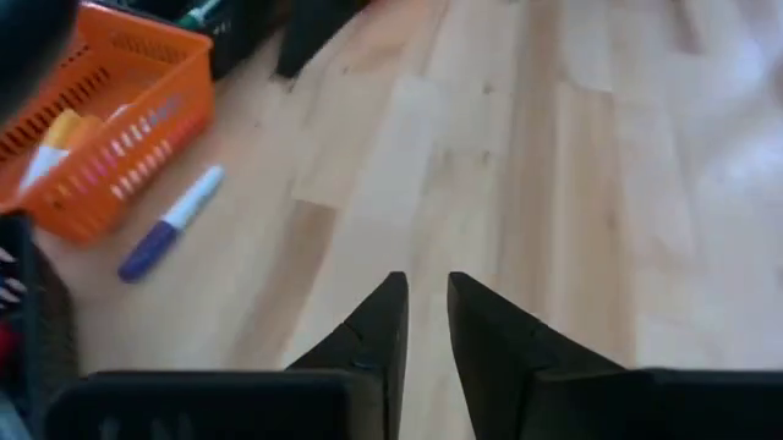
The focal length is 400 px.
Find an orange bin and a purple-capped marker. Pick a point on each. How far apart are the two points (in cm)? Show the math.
Orange bin: at (135, 66), depth ≈ 29.0 cm
Purple-capped marker: at (155, 243), depth ≈ 22.2 cm
Gap in the image plane ≈ 14.0 cm
Depth gap = 29.0 − 22.2 = 6.8 cm
Distance = √(gap in the image plane² + depth gap²) = √(14.0² + 6.8²) = 15.6 cm
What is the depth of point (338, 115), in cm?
30.0
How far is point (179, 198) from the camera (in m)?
0.250
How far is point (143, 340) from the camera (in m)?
0.200
